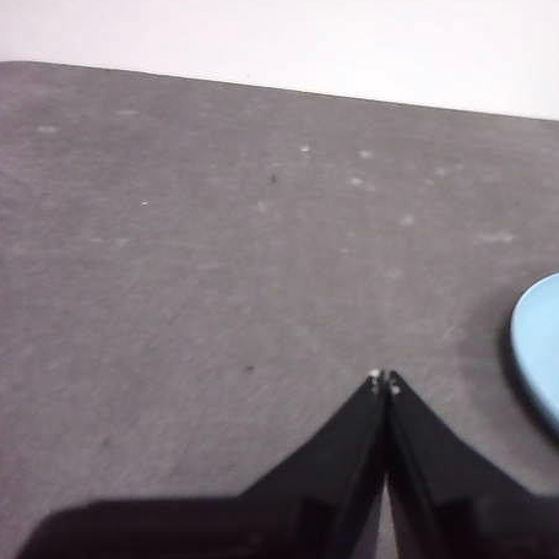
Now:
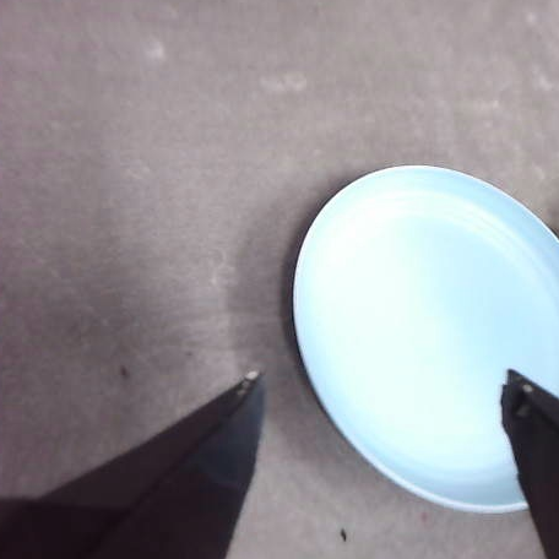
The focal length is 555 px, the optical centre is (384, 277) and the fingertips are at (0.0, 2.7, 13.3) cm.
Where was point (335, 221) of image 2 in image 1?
[544, 300]
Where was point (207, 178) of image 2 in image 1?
[441, 282]
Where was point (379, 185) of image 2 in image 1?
out of view
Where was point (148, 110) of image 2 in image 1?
[401, 247]
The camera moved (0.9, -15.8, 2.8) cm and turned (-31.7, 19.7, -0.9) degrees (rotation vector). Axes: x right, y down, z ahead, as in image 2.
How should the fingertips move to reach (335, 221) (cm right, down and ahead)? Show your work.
Match in image 1: (544, 300)
Lens distortion: small
Corrected for the turn = (544, 300) rotated by (31.7, -19.7, 0.9) degrees = (354, -31)
Disparity in y = -31 − 221 = -252 px
Pixels from centre = -31 − 277 = -308 px
Depth = (focal length × move down − pixels from centre × move ahead) ÷ disparity = (555 × (-15.8) − (-308) × 2.8) ÷ (-252) = (-8769 − (-862.4)) ÷ (-252) = -7906.6 ÷ (-252) = 31.4 cm
Right of the camera = (x − centre x) × depth ÷ focal length = (335 − 384) × 31.4 ÷ 555 = -2.8 cm
Down from the camera = (y − centre y) × depth ÷ focal length = (221 − 277) × 31.4 ÷ 555 = -3.2 cm
Offset = (right, down, depth) − fingertips = (-2.8, -3.2, 31.4) − (0.0, 2.7, 13.3) = (-2.8, -5.9, 18.1) cm
If I closed now, would that point be between the fingertips? no
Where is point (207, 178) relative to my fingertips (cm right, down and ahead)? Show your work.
Match in image 1: (441, 282)
Lens distortion: small
Corrected for the turn = (441, 282) rotated by (31.7, -19.7, 0.9) degrees = (237, -68)
Disparity in y = -68 − 178 = -246 px
Pixels from centre = -68 − 277 = -345 px
Depth = (focal length × move down − pixels from centre × move ahead) ÷ disparity = (555 × (-15.8) − (-345) × 2.8) ÷ (-246) = (-8769 − (-966)) ÷ (-246) = -7803 ÷ (-246) = 31.7 cm
Right of the camera = (x − centre x) × depth ÷ focal length = (207 − 384) × 31.7 ÷ 555 = -10.1 cm
Down from the camera = (y − centre y) × depth ÷ focal length = (178 − 277) × 31.7 ÷ 555 = -5.7 cm
Offset = (right, down, depth) − fingertips = (-10.1, -5.7, 31.7) − (0.0, 2.7, 13.3) = (-10.1, -8.4, 18.4) cm
If I closed now, would that point be between the fingertips? no
